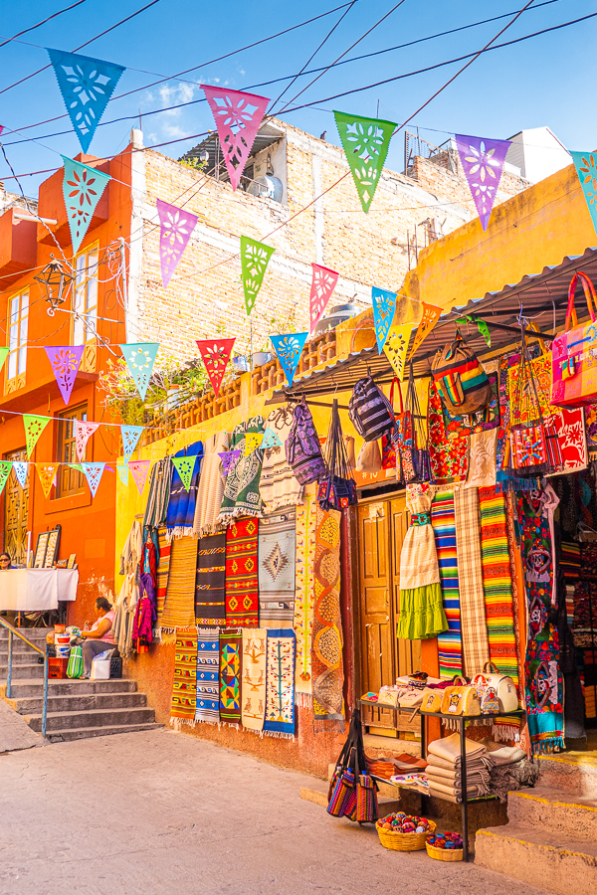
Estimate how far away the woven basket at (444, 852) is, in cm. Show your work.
Edge pixels: (425, 849), (463, 857)
Physical size ~ 23.1 cm
Size in the image = sqrt((463 - 425)**2 + (857 - 849)**2) = 39 px
Focal length ~ 770 px
Distance = focal length * physical size / size in the image = 770 * 23.1 / 39 = 456.1 cm
